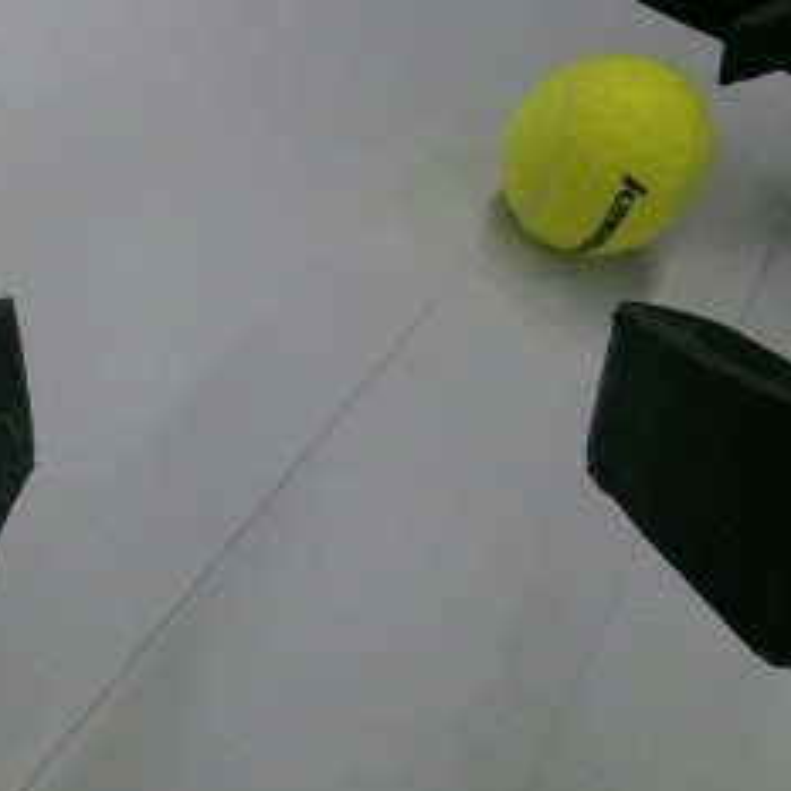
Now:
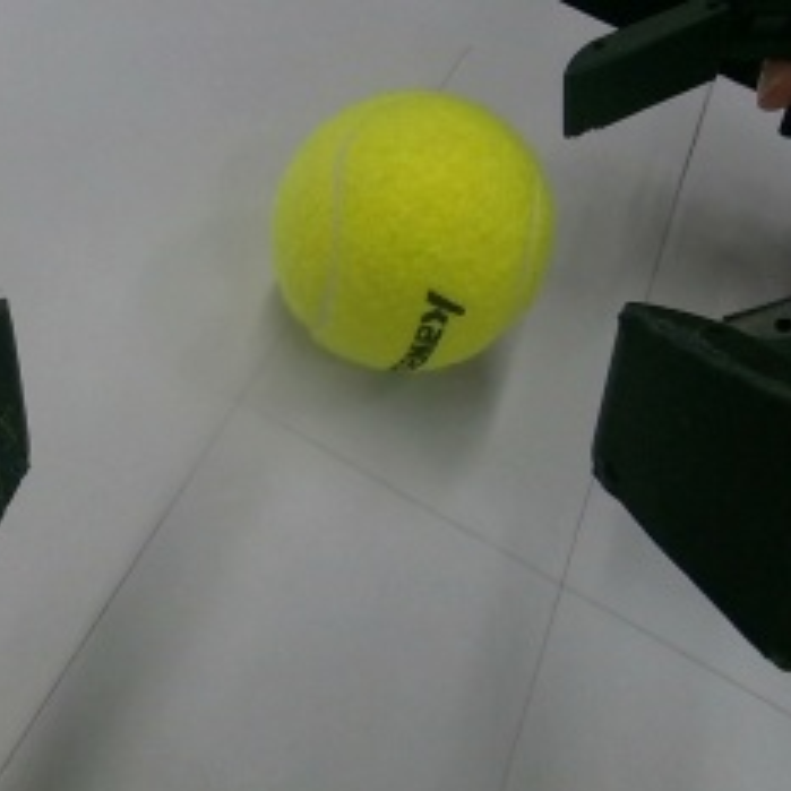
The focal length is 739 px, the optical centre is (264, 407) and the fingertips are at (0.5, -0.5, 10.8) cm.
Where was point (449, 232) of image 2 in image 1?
[644, 134]
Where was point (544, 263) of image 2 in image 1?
[706, 170]
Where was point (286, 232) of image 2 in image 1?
[522, 138]
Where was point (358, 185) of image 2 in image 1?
[582, 103]
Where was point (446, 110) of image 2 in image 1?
[646, 61]
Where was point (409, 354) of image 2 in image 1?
[600, 228]
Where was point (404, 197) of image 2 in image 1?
[615, 109]
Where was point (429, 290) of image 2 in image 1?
[625, 174]
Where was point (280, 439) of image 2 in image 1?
[494, 290]
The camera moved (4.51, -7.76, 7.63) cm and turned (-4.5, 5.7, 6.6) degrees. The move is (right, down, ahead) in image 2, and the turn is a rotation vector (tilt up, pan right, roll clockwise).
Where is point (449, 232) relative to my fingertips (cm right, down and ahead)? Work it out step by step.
In image 1: (644, 134)
Lens distortion: small
Corrected for the turn = (644, 134) rotated by (4.5, -5.7, -6.6) degrees = (530, 42)
Parallax in y = 42 - 232 = -190 px
Pixels from centre = 42 - 407 = -365 px
Depth = (focal length * move down - pixels from centre * move ahead) / parallax = (739 * (-7.76) - (-365) * 7.63) / (-190) = (-5734.64 - (-2784.95)) / (-190) = -2949.69 / (-190) = 15.5 cm
Right of the camera = (x - centre x) * depth / focal length = (449 - 264) * 15.5 / 739 = 3.9 cm
Down from the camera = (y - centre y) * depth / focal length = (232 - 407) * 15.5 / 739 = -3.7 cm
From the fingertips = (right, down, depth) - fingertips = (3.9, -3.7, 15.5) - (0.5, -0.5, 10.8) = (3.4, -3.2, 4.7) cm
Would closing now pinch that exact spot? no
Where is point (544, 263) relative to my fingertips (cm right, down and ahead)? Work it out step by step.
In image 1: (706, 170)
Lens distortion: small
Corrected for the turn = (706, 170) rotated by (4.5, -5.7, -6.6) degrees = (591, 74)
Parallax in y = 74 - 263 = -189 px
Pixels from centre = 74 - 407 = -333 px
Depth = (focal length * move down - pixels from centre * move ahead) / parallax = (739 * (-7.76) - (-333) * 7.63) / (-189) = (-5734.64 - (-2540.79)) / (-189) = -3193.85 / (-189) = 16.9 cm
Right of the camera = (x - centre x) * depth / focal length = (544 - 264) * 16.9 / 739 = 6.4 cm
Down from the camera = (y - centre y) * depth / focal length = (263 - 407) * 16.9 / 739 = -3.3 cm
From the fingertips = (right, down, depth) - fingertips = (6.4, -3.3, 16.9) - (0.5, -0.5, 10.8) = (5.9, -2.8, 6.1) cm
Would closing now pinch that exact spot? no
